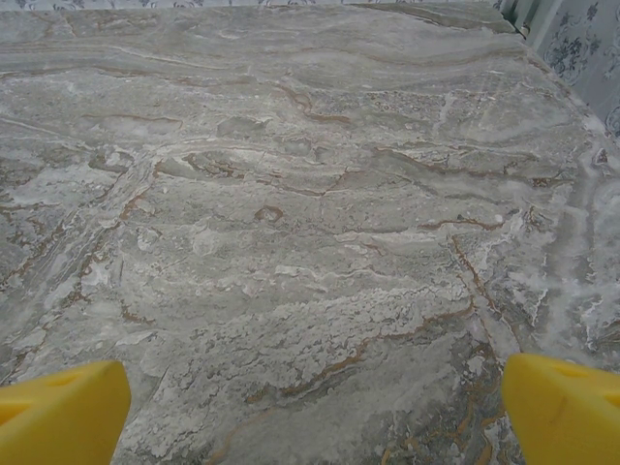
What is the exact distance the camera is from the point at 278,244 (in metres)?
0.19

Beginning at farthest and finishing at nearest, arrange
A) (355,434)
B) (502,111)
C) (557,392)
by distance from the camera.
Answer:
(502,111)
(355,434)
(557,392)

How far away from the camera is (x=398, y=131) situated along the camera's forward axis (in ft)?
0.81

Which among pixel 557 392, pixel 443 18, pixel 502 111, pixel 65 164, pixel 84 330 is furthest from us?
pixel 443 18

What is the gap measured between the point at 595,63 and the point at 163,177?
0.39 metres

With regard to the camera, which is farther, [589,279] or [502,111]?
[502,111]

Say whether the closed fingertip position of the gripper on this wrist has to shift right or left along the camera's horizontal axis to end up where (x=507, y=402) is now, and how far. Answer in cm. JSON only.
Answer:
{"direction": "right", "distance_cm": 4.8}

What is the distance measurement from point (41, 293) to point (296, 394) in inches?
4.92

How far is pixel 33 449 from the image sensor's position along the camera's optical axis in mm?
65

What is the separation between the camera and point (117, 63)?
0.957 ft

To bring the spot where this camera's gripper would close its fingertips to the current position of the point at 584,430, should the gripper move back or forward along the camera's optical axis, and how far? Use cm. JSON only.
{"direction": "back", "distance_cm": 2.5}

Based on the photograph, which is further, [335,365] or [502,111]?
[502,111]

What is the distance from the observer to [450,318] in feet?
0.55

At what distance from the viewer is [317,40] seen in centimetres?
32.2

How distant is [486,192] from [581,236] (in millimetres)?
53

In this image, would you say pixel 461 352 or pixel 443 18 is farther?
pixel 443 18

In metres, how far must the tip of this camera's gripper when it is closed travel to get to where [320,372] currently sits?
0.06

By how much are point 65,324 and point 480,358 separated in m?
0.18

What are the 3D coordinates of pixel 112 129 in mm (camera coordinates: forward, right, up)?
(243, -128, 67)

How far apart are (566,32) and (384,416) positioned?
0.42 meters

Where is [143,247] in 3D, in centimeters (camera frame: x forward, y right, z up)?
(18.7, -8.3, -0.7)

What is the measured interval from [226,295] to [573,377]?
0.13 meters

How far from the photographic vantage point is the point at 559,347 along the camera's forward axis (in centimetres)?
16.1

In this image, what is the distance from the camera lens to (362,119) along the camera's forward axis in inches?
10.06

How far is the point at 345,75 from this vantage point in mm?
289

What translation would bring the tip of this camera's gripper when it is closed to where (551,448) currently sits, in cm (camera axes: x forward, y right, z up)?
(-1.6, 4.8, -0.9)

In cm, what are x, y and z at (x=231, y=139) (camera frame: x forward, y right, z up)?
(23.9, -5.1, 5.9)
